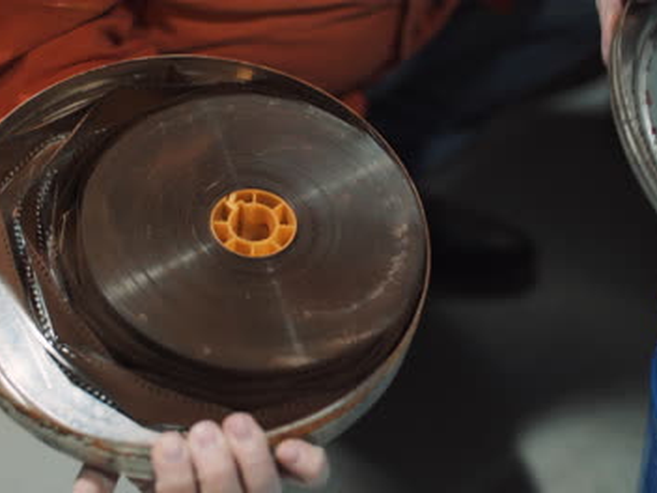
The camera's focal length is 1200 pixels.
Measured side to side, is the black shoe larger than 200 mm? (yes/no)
no
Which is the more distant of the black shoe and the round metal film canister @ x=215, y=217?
the black shoe
